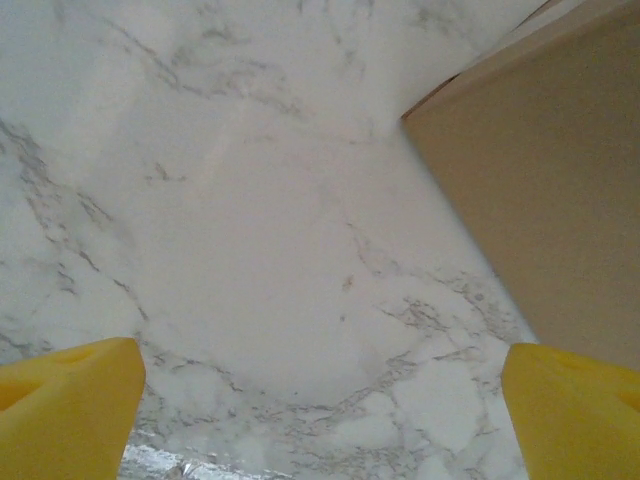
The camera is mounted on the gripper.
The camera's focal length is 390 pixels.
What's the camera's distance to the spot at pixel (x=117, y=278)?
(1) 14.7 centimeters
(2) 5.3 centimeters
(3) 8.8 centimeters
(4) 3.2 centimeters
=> (1)
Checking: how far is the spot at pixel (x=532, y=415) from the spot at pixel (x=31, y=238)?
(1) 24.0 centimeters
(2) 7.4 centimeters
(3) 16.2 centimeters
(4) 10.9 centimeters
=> (3)
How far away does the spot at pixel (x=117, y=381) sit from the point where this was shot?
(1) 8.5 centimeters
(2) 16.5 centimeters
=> (1)
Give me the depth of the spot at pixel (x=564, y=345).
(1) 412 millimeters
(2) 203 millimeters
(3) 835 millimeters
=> (2)
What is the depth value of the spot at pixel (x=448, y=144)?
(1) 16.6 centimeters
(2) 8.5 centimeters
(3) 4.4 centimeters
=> (1)
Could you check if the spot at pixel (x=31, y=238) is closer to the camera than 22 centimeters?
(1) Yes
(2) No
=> (1)
